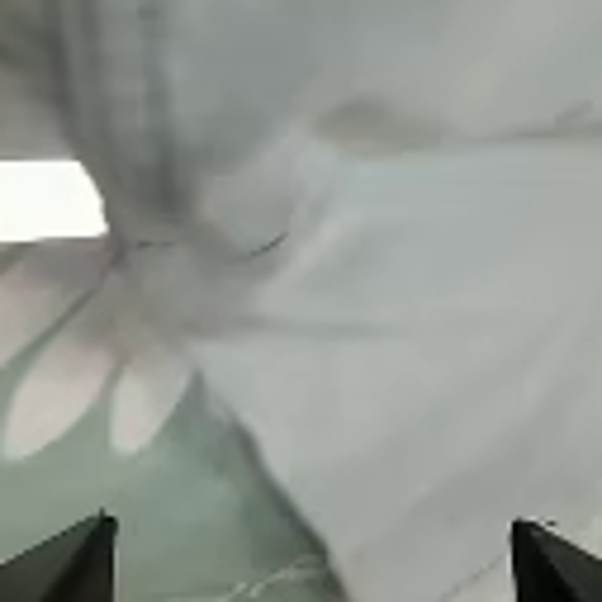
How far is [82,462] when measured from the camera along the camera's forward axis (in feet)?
0.692

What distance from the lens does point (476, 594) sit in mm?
357

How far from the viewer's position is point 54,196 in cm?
17.2

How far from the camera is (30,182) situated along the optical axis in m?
0.169

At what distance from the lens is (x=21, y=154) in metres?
0.165

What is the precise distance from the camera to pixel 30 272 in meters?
0.178

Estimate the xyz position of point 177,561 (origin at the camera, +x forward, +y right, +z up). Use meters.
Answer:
(0.249, -0.027, -0.057)

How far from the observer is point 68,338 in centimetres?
19.1

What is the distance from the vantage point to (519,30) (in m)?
0.208

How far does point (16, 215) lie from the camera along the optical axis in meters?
0.171

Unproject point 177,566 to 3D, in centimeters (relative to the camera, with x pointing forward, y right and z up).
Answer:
(25.0, -2.7, -5.9)
